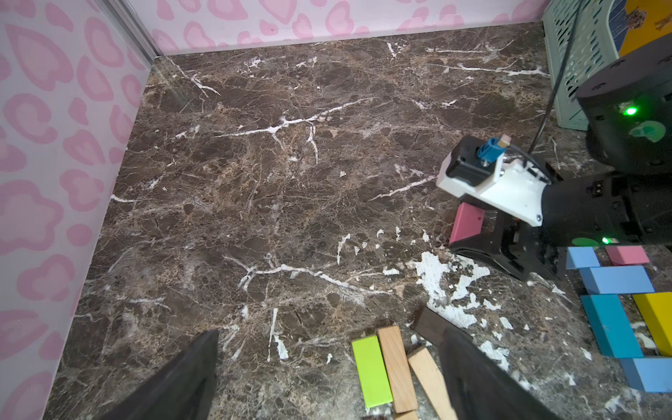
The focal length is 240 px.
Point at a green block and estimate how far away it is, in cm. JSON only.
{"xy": [376, 391], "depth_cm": 25.0}
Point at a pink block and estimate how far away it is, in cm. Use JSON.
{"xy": [467, 225], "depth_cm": 29.7}
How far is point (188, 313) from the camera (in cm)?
30.3
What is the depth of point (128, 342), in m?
0.295
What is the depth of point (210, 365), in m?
0.088
